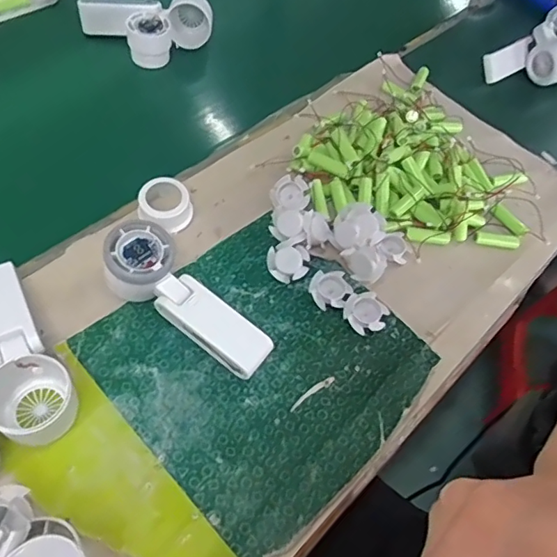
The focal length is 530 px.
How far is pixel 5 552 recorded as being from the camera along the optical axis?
313mm

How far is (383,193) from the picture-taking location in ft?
1.86

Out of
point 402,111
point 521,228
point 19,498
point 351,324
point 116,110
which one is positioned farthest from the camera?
point 116,110

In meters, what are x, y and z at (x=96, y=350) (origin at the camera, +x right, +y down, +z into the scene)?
(-0.155, 0.061, 0.452)

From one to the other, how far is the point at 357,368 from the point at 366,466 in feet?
0.28

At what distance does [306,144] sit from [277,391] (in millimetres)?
287

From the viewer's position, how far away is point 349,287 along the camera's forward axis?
517 millimetres

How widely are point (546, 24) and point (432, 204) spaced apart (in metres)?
0.40

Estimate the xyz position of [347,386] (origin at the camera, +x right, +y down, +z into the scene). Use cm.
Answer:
(6.1, 9.5, 46.9)

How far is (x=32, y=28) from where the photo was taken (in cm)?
69.1

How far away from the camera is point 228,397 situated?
17.69 inches

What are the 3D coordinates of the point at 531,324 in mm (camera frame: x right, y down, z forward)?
(579, 104, 1215)

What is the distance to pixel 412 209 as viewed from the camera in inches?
22.64

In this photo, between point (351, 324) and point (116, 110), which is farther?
point (116, 110)

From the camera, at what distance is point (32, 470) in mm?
397

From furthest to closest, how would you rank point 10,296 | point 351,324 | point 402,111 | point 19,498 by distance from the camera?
1. point 402,111
2. point 351,324
3. point 10,296
4. point 19,498

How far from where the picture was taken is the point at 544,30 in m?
0.76

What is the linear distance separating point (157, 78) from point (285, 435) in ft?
1.67

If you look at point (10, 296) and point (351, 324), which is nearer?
point (10, 296)

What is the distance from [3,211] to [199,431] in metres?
0.52

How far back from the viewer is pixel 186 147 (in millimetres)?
756

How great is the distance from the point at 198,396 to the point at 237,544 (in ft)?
0.39

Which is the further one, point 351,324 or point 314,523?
point 351,324
